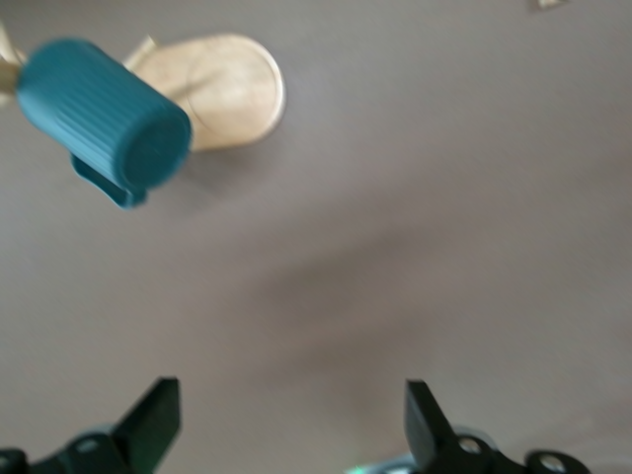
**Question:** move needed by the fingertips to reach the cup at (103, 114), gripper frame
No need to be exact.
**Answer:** 146 millimetres to the left / 143 millimetres up / 124 millimetres forward

